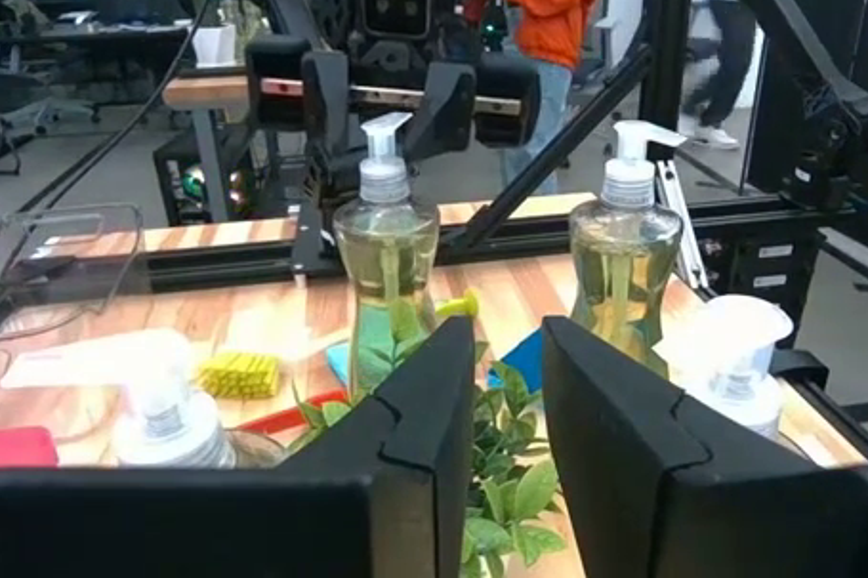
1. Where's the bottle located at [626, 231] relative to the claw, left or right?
right
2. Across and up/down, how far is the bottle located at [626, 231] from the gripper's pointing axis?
3.3 in to the right, then 2.2 in down
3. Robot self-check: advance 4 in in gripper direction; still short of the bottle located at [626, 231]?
yes
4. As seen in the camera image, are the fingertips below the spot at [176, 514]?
no
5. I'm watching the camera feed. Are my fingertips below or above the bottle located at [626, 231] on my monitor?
below
